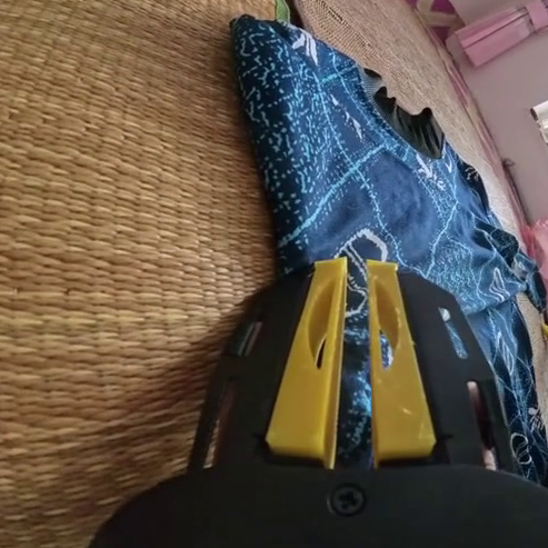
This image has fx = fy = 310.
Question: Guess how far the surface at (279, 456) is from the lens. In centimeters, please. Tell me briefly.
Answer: The surface at (279, 456) appears at a camera distance of 6.5 cm.

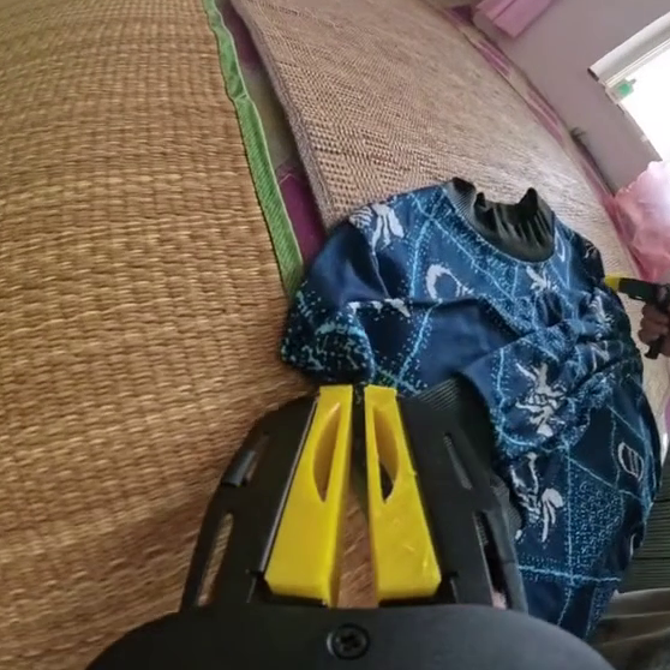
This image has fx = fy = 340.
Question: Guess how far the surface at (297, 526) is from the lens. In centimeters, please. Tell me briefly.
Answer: The surface at (297, 526) appears at a camera distance of 6.9 cm.

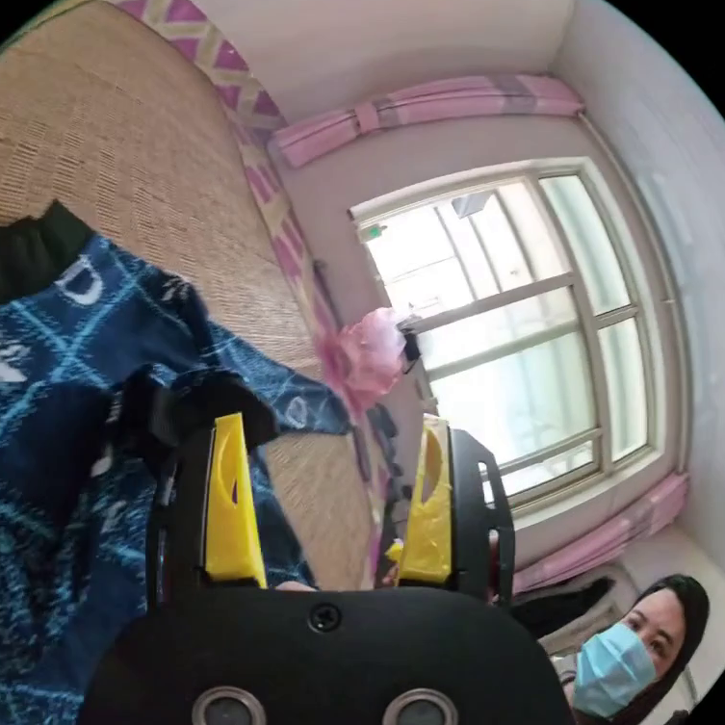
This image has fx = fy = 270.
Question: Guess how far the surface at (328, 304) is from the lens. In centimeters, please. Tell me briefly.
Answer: The surface at (328, 304) appears at a camera distance of 134.1 cm.

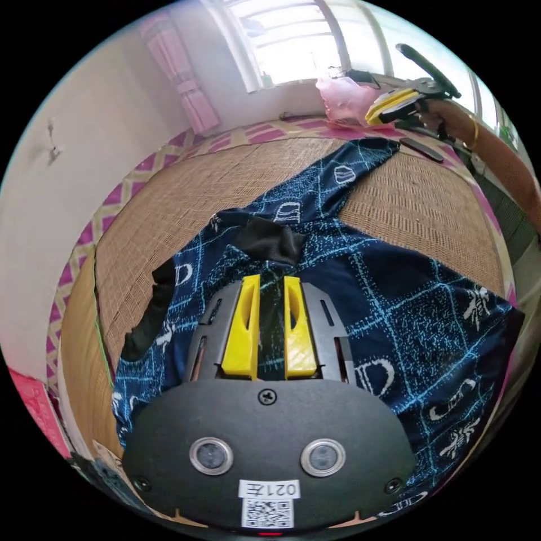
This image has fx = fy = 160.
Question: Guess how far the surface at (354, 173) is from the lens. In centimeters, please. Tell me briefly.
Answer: The surface at (354, 173) appears at a camera distance of 25.1 cm.

